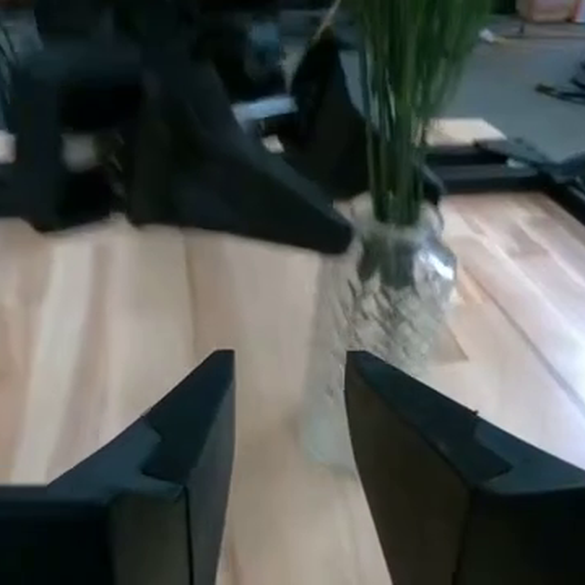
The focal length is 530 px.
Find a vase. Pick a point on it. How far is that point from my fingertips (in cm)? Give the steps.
Where the fingertips would meet: at (303, 377), depth: about 10.9 cm
Vase: at (387, 283), depth: about 20.0 cm
Forward = object depth - fingertip depth = 20.0 - 10.9 = 9.1 cm
Right of the fingertips: about 4.1 cm
Down from the fingertips: about -2.0 cm
Total distance = sqrt(forward^2 + right^2 + down^2) = sqrt(9.1^2 + 4.1^2 + (-2.0)^2) = 10.2 cm
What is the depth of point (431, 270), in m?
0.196
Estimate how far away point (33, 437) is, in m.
0.273
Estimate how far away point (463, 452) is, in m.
0.065
